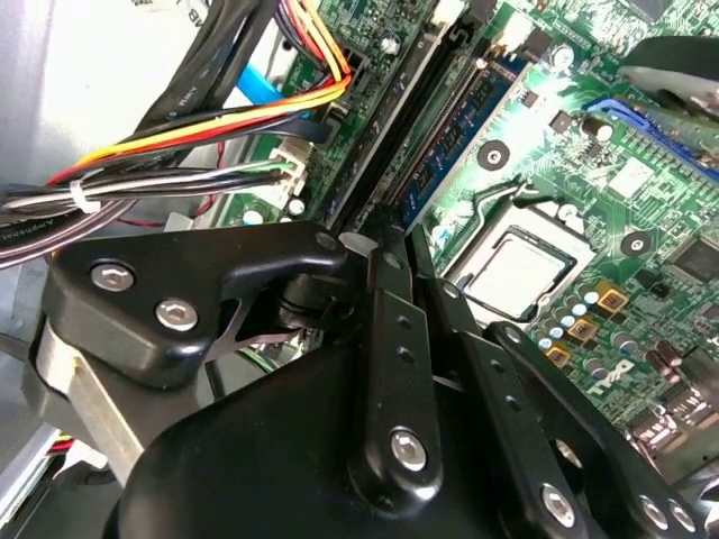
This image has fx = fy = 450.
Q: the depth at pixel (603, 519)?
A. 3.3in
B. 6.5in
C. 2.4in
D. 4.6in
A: A. 3.3in
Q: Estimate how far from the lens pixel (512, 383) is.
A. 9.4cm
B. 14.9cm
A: A. 9.4cm
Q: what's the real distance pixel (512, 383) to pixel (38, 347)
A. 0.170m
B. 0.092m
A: B. 0.092m
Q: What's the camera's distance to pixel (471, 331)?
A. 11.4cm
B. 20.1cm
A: A. 11.4cm
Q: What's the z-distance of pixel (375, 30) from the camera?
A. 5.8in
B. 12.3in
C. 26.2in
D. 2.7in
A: A. 5.8in
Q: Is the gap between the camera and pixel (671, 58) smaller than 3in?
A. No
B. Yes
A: A. No
